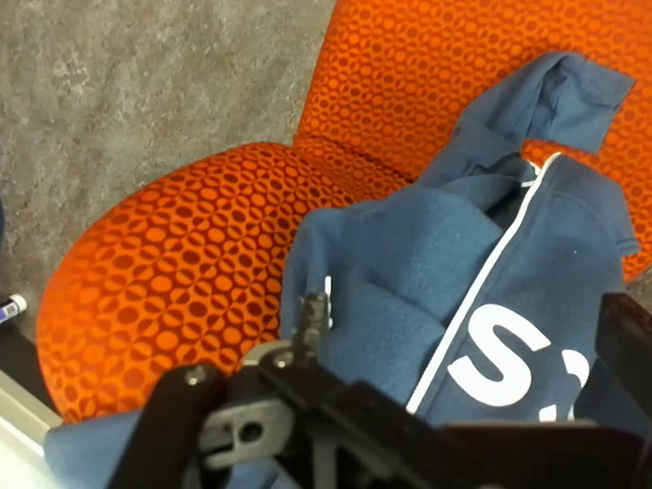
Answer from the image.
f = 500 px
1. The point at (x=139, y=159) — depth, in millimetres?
1412 millimetres
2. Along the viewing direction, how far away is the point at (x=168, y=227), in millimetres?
365 millimetres
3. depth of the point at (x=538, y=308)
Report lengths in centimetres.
31.6 centimetres
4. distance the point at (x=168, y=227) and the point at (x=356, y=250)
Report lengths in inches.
5.3 inches
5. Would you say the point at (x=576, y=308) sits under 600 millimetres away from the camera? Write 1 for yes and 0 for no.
1
